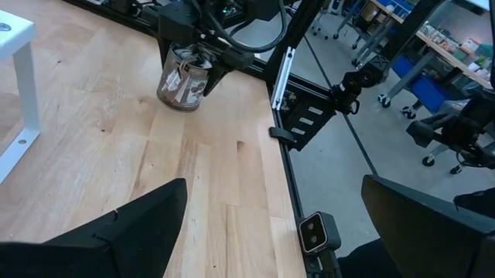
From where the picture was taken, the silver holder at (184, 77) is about 383 millimeters away.
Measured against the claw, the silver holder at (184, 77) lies left.
